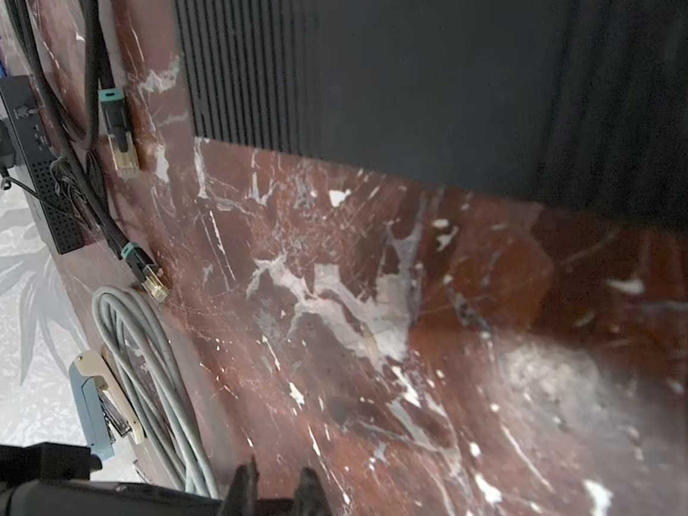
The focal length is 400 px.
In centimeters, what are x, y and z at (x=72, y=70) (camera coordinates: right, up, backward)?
(-18.0, 11.7, -23.8)

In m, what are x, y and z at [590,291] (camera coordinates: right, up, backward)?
(0.045, -0.006, -0.086)

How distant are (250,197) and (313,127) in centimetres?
7.6

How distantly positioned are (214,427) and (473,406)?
0.219m

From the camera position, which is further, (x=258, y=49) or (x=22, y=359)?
(x=22, y=359)

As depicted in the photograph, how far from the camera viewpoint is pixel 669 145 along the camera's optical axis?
0.049 m

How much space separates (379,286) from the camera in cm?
12.2

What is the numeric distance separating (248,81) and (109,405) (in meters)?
0.557

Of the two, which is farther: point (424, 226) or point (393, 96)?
point (424, 226)

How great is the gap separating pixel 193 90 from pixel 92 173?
0.721 ft

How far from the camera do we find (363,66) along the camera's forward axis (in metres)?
0.068

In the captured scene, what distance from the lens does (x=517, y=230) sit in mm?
90

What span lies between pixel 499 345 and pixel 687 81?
6.7cm

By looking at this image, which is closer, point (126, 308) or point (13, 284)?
point (126, 308)

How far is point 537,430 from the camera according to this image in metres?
0.104

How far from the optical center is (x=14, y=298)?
0.588 metres

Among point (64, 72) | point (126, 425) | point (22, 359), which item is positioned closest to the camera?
point (64, 72)

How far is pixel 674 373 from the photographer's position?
0.082 m

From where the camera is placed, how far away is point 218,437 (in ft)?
0.905

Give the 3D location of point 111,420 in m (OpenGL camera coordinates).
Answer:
(-0.309, -0.203, -0.489)

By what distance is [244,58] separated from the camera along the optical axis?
0.086 metres

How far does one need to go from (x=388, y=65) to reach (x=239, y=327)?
0.154 metres

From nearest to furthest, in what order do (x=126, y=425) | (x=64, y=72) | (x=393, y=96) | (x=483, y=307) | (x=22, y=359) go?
(x=393, y=96)
(x=483, y=307)
(x=64, y=72)
(x=126, y=425)
(x=22, y=359)
